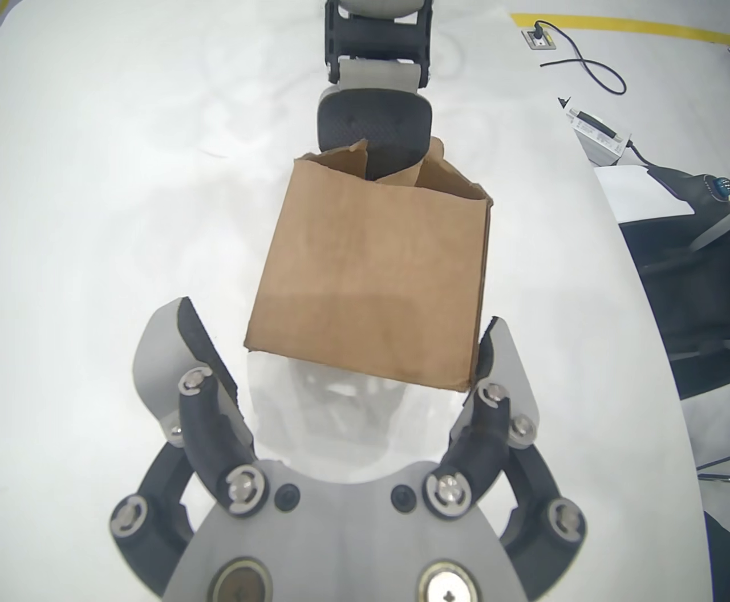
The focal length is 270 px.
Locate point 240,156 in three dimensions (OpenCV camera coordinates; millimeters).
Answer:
(-84, -116, 207)

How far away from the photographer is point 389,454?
0.515 feet

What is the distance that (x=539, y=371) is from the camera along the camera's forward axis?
0.172m

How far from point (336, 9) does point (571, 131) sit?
0.231 meters

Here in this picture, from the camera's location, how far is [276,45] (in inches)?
9.30

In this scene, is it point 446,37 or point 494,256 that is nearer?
point 494,256

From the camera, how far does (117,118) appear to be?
0.216 m

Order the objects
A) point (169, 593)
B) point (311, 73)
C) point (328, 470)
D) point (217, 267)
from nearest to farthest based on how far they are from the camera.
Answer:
point (169, 593) → point (328, 470) → point (217, 267) → point (311, 73)

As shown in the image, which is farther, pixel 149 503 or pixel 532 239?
pixel 532 239

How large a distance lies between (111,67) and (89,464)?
33.9 centimetres

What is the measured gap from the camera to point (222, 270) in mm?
184

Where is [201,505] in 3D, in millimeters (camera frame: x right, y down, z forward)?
(-84, 113, 148)

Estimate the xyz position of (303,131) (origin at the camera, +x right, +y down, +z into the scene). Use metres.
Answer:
(-0.036, -0.139, 0.214)

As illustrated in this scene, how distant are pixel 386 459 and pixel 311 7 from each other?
0.399 metres

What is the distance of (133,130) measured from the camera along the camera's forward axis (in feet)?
0.697

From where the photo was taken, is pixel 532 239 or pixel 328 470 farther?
pixel 532 239

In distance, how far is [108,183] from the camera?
20.0 cm

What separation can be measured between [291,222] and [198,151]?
167 mm

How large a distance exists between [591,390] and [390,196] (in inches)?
7.24

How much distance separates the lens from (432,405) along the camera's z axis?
0.164 metres

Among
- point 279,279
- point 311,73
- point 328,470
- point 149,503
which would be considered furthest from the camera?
point 311,73

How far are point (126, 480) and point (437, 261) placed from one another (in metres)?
0.207

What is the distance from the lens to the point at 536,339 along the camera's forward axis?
178 mm
